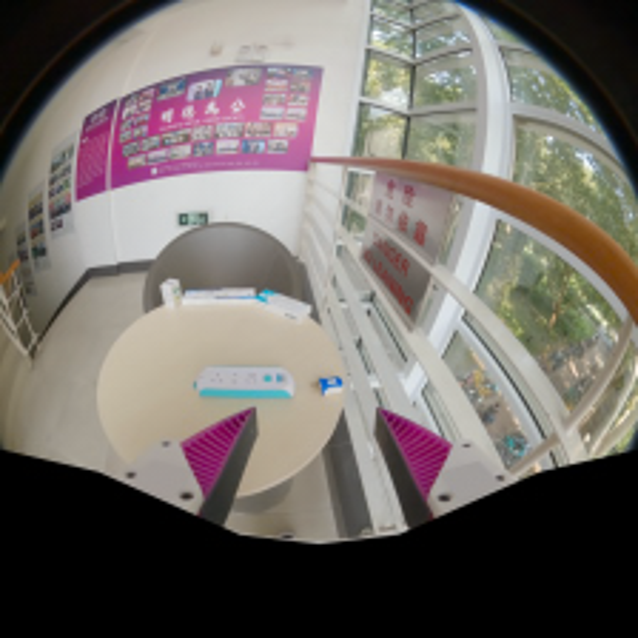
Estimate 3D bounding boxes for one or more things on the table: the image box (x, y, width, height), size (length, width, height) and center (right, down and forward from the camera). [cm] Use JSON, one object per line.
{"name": "white power strip", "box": [194, 367, 99, 32], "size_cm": [18.9, 5.6, 3.2], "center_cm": [-14.6, 12.9, 45.8]}
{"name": "small blue box", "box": [319, 376, 23, 20], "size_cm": [4.0, 2.5, 2.2], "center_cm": [2.3, 13.7, 49.1]}

